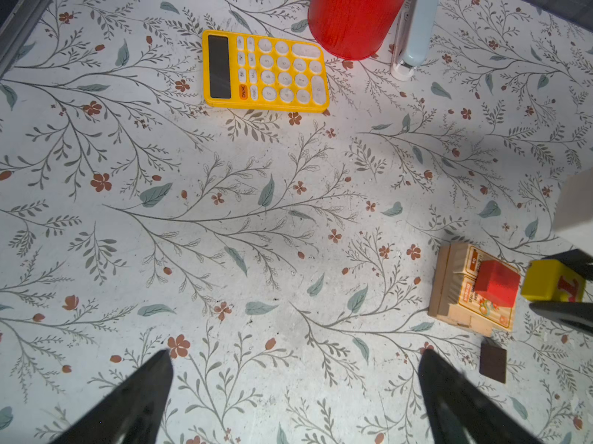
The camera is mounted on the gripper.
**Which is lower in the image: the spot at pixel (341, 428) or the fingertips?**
the spot at pixel (341, 428)

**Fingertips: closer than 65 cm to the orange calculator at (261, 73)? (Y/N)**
Y

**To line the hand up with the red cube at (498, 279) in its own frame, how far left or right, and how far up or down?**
7.4 in right and 2.3 in down

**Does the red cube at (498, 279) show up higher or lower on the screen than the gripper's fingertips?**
higher

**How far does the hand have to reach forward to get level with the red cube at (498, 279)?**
~4.6 in

